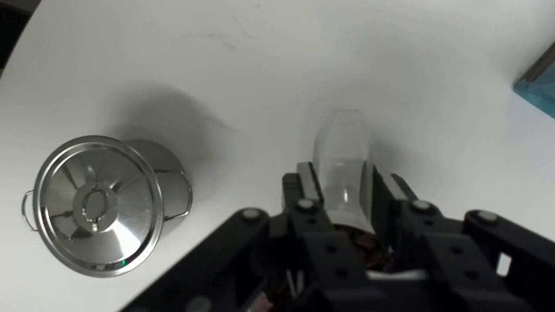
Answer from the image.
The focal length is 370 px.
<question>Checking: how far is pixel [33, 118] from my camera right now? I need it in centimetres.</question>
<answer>Looks like 33.1 cm.</answer>
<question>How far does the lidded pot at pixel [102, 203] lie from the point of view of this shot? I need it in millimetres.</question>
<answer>I'd say 255 mm.</answer>
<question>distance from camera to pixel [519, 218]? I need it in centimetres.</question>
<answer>Estimated at 29.1 cm.</answer>
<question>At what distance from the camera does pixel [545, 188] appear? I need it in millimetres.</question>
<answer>286 mm from the camera.</answer>
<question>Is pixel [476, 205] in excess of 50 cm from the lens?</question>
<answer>no</answer>
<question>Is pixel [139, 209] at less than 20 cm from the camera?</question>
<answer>no</answer>
